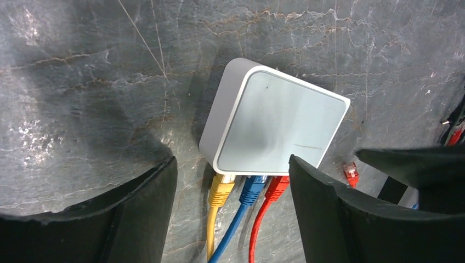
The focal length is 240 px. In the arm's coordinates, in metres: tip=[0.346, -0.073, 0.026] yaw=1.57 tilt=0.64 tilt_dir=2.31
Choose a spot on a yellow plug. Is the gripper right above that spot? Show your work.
Yellow plug: pixel (223, 181)
Going straight down, the gripper lands at: (233, 161)
Gap right in the image ≈ -0.003 m
Gap up in the image ≈ -0.018 m
Image right, in the arm's axes = (cos(yaw), sin(yaw)) = (cos(1.57), sin(1.57)) = (0.001, 1.000)
Image up, in the arm's axes = (-sin(yaw), cos(yaw)) = (-1.000, 0.001)
Move = gap right · image right + gap up · image up = -0.003 · (0.001, 1.000) + (-0.018) · (-1.000, 0.001) = (0.018, -0.003) m
Target = tip + move = (0.346, -0.073) + (0.018, -0.003) = (0.364, -0.076) m
Length of the move = √(0.018² + (-0.003)²) = 0.018 m
Lined up (within 0.02 m)? 0.018 < 0.02, so yes
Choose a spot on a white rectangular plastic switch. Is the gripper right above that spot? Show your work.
White rectangular plastic switch: pixel (276, 115)
Going straight down, the gripper lands at: (233, 161)
Gap right in the image ≈ 0.030 m
Gap up in the image ≈ 0.027 m
Image right, in the arm's axes = (cos(yaw), sin(yaw)) = (cos(1.57), sin(1.57)) = (0.001, 1.000)
Image up, in the arm's axes = (-sin(yaw), cos(yaw)) = (-1.000, 0.001)
Move = gap right · image right + gap up · image up = 0.030 · (0.001, 1.000) + 0.027 · (-1.000, 0.001) = (-0.027, 0.030) m
Target = tip + move = (0.346, -0.073) + (-0.027, 0.030) = (0.319, -0.043) m
Length of the move = √((-0.027)² + 0.030²) = 0.040 m
Lined up (within 0.02 m)? 0.040 ≥ 0.02, so no
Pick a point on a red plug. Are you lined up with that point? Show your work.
Red plug: pixel (351, 172)
Going straight down, the gripper lands at: (233, 161)
Gap right in the image ≈ 0.160 m
Gap up in the image ≈ -0.077 m
Image right, in the arm's axes = (cos(yaw), sin(yaw)) = (cos(1.57), sin(1.57)) = (0.001, 1.000)
Image up, in the arm's axes = (-sin(yaw), cos(yaw)) = (-1.000, 0.001)
Move = gap right · image right + gap up · image up = 0.160 · (0.001, 1.000) + (-0.077) · (-1.000, 0.001) = (0.077, 0.160) m
Target = tip + move = (0.346, -0.073) + (0.077, 0.160) = (0.423, 0.087) m
Length of the move = √(0.077² + 0.160²) = 0.178 m
Lined up (within 0.02 m)? 0.178 ≥ 0.02, so no
